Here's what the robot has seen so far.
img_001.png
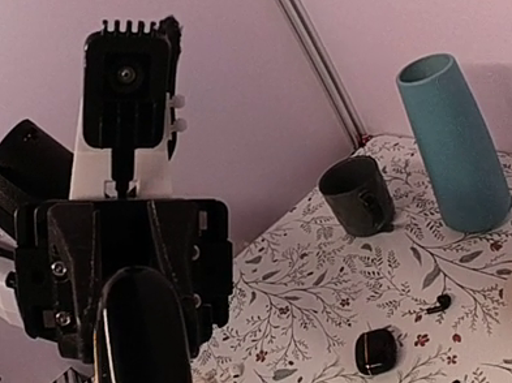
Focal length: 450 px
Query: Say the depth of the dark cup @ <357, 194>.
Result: About 58.1 centimetres
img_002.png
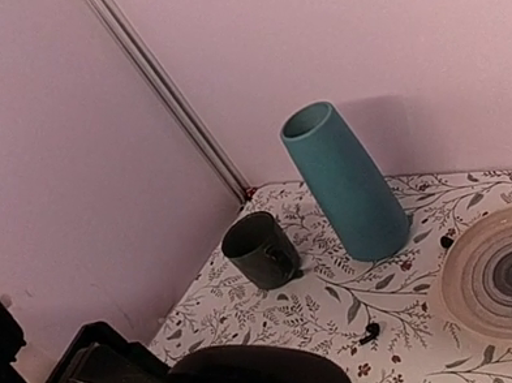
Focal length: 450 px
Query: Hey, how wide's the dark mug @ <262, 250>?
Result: About 8.3 centimetres
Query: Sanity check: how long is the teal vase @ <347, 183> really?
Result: About 22.6 centimetres
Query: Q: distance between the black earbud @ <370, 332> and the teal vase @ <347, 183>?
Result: About 18.0 centimetres
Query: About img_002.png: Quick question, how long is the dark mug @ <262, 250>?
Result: About 11.7 centimetres
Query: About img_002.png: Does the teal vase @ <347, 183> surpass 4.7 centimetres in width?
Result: Yes
